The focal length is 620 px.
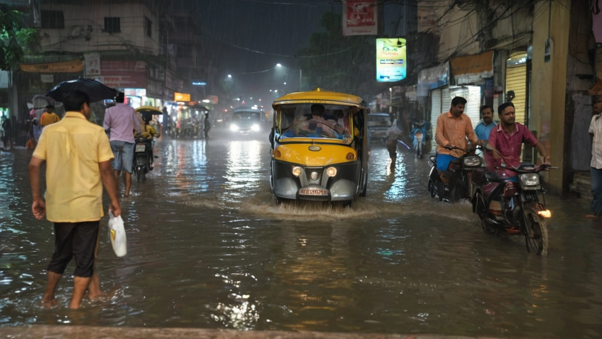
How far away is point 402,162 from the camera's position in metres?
21.5

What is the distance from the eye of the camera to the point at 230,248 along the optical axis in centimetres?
712

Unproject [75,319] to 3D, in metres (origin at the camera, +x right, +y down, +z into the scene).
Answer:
(-1.64, 1.09, 4.49)

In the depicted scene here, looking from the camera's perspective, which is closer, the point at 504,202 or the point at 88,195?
the point at 88,195

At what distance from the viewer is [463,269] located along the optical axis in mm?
6117

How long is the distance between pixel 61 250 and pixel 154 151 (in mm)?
22286

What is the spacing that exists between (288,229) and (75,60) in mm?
30033

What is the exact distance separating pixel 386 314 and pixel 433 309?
0.40 meters

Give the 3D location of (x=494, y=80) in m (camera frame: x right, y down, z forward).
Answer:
(5.49, -2.53, 17.62)

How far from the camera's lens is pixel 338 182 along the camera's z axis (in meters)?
9.62

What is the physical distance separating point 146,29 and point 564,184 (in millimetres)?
35134

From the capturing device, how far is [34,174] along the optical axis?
4594 millimetres

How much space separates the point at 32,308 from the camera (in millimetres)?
4777

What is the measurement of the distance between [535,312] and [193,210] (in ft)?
21.3

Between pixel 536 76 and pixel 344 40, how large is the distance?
4128 cm

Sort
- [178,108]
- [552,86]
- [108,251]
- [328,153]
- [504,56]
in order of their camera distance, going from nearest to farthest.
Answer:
[108,251] < [328,153] < [552,86] < [504,56] < [178,108]

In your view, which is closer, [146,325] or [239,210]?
[146,325]

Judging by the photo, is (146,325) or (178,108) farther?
(178,108)

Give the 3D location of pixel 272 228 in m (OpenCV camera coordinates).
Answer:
(-0.40, 0.80, 8.48)

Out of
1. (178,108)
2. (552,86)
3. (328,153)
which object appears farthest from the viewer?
(178,108)

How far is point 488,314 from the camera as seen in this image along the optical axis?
466 centimetres

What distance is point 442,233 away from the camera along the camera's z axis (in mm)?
8180

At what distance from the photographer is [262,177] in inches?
611
